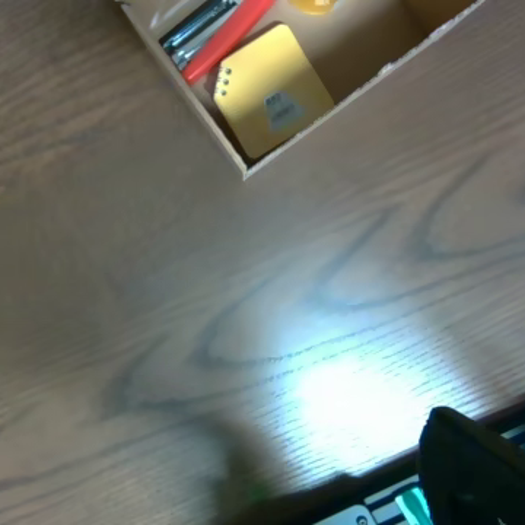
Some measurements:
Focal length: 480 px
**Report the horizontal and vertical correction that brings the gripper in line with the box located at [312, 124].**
right 8.7 centimeters, then up 1.0 centimeters

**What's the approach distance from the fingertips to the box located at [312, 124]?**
around 29.5 centimeters

